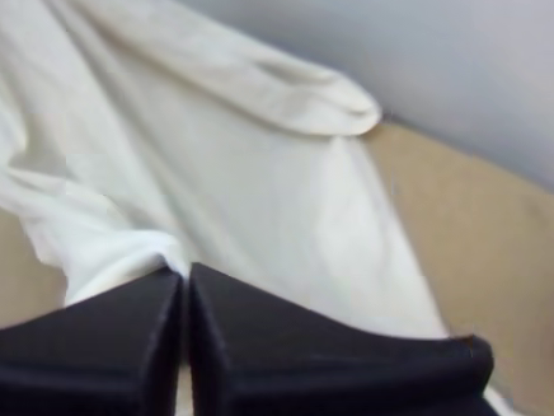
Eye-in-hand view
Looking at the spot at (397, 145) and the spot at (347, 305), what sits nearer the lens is the spot at (347, 305).
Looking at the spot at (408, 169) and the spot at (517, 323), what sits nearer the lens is the spot at (517, 323).
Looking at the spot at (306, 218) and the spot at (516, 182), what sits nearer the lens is the spot at (306, 218).
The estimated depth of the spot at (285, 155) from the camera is 423 millimeters.
